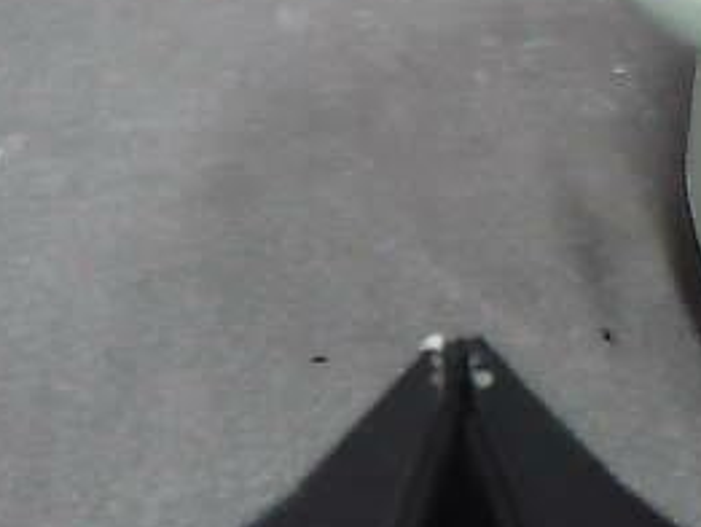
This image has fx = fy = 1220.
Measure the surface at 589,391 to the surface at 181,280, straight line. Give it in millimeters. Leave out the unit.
118
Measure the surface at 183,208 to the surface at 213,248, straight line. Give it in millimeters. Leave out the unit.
24
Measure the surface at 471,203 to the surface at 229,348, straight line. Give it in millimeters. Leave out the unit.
86
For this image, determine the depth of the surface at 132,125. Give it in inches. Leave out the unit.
16.2
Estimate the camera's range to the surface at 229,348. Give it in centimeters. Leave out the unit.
32.2
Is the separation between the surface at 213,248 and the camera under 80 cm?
yes
